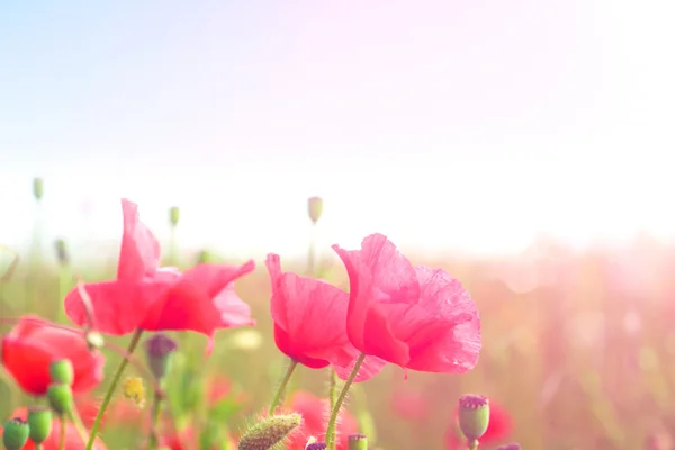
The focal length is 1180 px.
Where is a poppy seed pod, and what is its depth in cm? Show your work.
Pixel: (474, 415)
Edge pixels: (473, 441), (474, 395)
Apparent span = sqrt((474 - 473)^2 + (441 - 395)^2) = 46 px
Real span: about 1.7 cm
Distance = focal length * real span / apparent span = 1180 * 1.7 / 46 = 43.6 cm
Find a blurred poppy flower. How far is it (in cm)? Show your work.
Pixel: (161, 291)
Edge pixels: (73, 289), (246, 305)
Apparent span = sqrt((246 - 73)^2 + (305 - 289)^2) = 174 px
Real span: about 6.0 cm
Distance = focal length * real span / apparent span = 1180 * 6.0 / 174 = 40.7 cm
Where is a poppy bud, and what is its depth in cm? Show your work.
Pixel: (160, 354)
Edge pixels: (158, 378), (161, 334)
Apparent span = sqrt((161 - 158)^2 + (378 - 334)^2) = 44 px
Real span: about 1.9 cm
Distance = focal length * real span / apparent span = 1180 * 1.9 / 44 = 51.0 cm
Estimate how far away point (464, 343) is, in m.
0.406
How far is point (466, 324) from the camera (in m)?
0.408
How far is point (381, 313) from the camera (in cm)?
38.6
